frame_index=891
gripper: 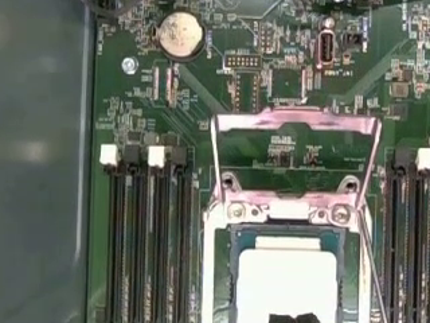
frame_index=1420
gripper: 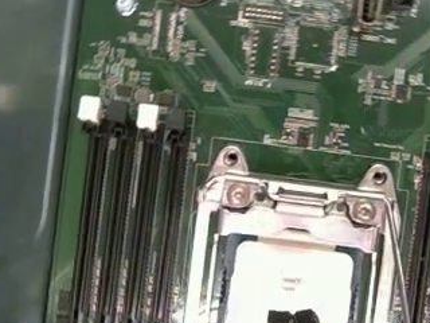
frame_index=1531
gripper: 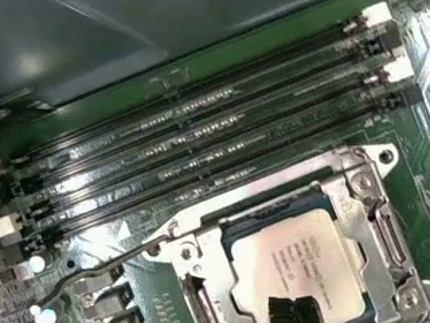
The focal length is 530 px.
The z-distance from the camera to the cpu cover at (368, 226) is 19.3 cm.
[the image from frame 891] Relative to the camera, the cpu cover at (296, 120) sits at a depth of 23.9 cm.
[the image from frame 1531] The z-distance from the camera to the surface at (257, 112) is 19.7 cm.
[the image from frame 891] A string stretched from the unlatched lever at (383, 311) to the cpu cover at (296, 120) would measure 9.4 cm.
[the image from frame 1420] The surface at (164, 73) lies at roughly 20.1 cm from the camera.
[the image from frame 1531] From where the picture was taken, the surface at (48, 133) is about 20.6 cm away.
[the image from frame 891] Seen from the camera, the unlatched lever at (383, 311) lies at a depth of 23.7 cm.
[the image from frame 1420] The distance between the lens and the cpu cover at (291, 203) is 19.5 cm.
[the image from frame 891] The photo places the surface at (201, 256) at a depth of 24.7 cm.
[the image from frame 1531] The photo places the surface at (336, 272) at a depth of 19.4 cm.
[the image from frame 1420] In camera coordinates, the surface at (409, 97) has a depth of 19.2 cm.
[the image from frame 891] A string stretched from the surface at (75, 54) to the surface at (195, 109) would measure 5.7 cm.
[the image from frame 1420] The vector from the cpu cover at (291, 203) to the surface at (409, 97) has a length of 5.9 cm.
